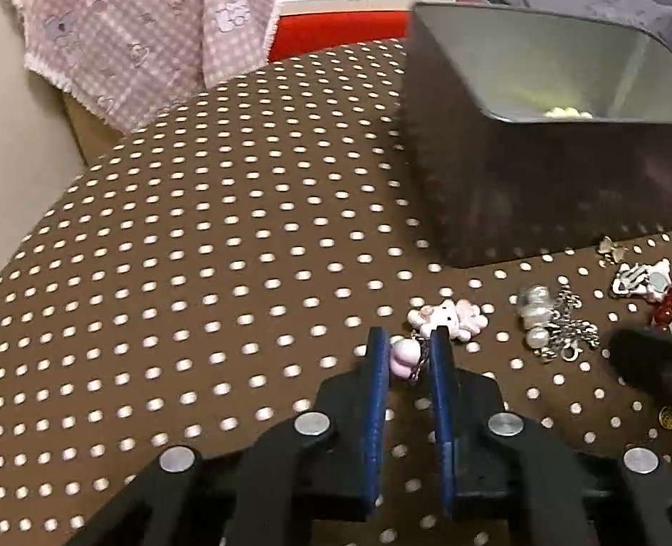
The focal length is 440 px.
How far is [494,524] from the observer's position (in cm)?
10.8

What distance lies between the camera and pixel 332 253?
0.554 feet

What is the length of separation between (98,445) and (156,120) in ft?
0.57

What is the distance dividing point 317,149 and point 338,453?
6.24 inches

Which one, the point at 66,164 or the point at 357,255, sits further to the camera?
the point at 66,164

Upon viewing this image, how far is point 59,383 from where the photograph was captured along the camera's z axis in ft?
0.44

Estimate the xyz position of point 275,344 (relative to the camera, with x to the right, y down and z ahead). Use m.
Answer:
(-0.021, 0.024, 0.146)

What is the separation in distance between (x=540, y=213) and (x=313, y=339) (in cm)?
9.2

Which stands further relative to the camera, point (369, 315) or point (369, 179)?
point (369, 179)

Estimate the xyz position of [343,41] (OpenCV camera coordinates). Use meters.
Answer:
(0.004, -0.702, 1.218)

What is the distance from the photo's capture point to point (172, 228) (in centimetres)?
17.7

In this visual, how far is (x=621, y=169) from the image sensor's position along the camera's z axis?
13.1 centimetres

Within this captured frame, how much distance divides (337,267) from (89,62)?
3.039 feet

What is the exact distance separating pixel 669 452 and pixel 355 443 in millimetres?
119

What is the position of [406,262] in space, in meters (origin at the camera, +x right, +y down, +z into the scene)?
(0.027, -0.004, 0.166)

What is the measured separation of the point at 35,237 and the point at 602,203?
9.80 inches

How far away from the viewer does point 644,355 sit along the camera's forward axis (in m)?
0.09

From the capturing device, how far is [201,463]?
75 mm

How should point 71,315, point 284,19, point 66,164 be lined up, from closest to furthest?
point 71,315
point 66,164
point 284,19

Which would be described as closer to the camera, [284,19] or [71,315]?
[71,315]

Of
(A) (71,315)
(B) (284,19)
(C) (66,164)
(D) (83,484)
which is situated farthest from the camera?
(B) (284,19)

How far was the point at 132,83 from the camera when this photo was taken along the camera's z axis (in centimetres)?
82.1

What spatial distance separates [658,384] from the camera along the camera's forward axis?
86 millimetres
